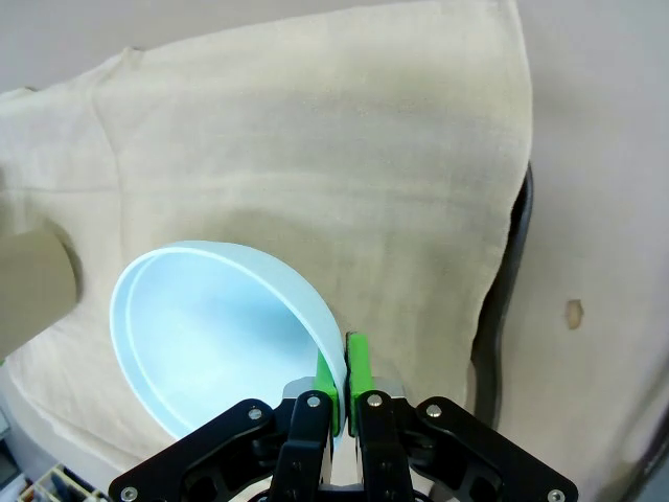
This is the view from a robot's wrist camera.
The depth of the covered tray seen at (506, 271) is 14 cm.
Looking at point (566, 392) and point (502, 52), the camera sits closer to point (502, 52).
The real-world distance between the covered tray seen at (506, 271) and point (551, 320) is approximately 5 cm.
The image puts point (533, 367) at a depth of 17 cm.
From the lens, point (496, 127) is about 14 cm away.
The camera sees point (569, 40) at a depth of 12 cm.
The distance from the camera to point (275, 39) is 16 cm.
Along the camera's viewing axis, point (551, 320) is 16 cm out.
